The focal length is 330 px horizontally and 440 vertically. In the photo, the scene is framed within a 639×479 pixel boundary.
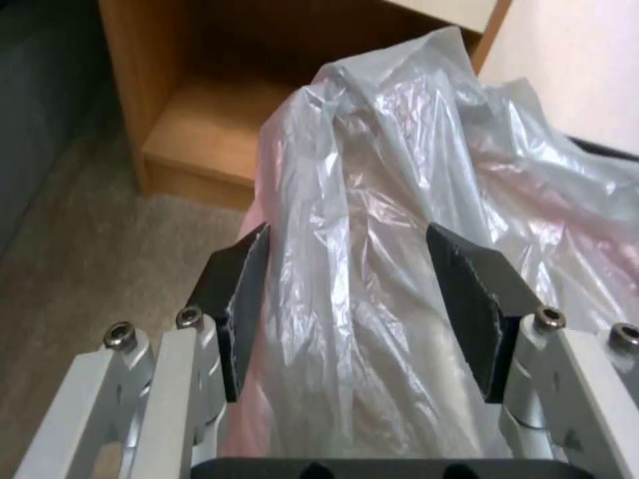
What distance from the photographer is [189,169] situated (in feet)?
1.460

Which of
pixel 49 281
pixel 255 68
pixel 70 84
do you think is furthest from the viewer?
pixel 255 68

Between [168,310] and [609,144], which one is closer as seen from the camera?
[168,310]

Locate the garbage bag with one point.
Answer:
(400, 219)

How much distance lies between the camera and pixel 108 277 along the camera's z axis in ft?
1.350

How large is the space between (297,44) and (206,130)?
0.243 metres

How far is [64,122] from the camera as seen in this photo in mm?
469

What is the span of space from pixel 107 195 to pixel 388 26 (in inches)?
19.87

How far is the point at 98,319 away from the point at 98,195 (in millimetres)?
151

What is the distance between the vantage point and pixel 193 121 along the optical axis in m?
0.478

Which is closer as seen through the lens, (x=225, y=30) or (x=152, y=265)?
(x=152, y=265)

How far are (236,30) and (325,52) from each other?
169mm

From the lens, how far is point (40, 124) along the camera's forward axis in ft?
1.403

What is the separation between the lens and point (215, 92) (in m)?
0.519

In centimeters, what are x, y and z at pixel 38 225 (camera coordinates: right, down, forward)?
(-36.9, -1.1, 42.2)

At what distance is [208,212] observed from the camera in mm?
481

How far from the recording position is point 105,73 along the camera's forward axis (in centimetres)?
55.2

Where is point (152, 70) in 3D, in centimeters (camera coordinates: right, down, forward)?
(-22.1, -16.9, 43.1)
